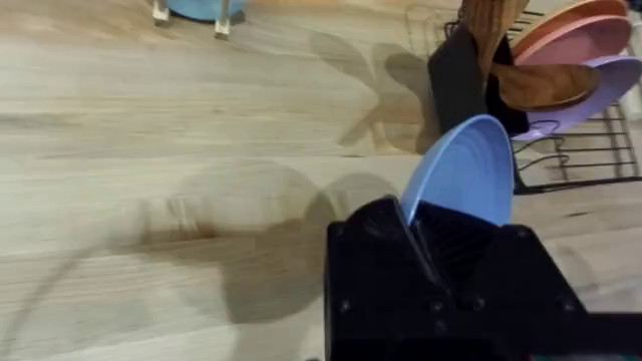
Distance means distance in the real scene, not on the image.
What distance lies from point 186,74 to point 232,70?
0.178 ft

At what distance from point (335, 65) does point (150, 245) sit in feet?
1.057

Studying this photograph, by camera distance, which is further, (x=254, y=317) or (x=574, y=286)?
(x=574, y=286)

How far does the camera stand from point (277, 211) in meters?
0.426

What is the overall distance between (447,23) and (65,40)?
0.526 meters

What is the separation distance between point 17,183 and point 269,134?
0.253 meters

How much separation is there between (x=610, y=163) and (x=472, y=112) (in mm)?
410

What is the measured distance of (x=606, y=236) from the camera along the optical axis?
2.007 feet

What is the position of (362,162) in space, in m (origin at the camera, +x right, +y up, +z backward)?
(0.058, 0.028, -0.480)

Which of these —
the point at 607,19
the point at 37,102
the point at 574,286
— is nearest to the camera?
the point at 37,102

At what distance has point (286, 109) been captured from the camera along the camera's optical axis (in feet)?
1.506

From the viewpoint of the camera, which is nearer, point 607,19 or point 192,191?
point 192,191

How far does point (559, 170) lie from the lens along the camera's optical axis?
603 mm

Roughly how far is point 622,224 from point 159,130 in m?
0.748

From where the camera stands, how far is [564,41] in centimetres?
48.7

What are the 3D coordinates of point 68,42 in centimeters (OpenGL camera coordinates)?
(-26.7, 15.2, -39.0)

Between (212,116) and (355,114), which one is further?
(355,114)

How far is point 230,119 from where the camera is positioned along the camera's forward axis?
431mm

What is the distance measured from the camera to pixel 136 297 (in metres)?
0.358

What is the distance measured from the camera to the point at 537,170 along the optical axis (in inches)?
23.06

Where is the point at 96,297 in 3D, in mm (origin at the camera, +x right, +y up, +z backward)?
(-211, -107, -347)

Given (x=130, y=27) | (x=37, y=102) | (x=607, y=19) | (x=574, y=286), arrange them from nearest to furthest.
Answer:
1. (x=37, y=102)
2. (x=130, y=27)
3. (x=607, y=19)
4. (x=574, y=286)

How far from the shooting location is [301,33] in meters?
0.492
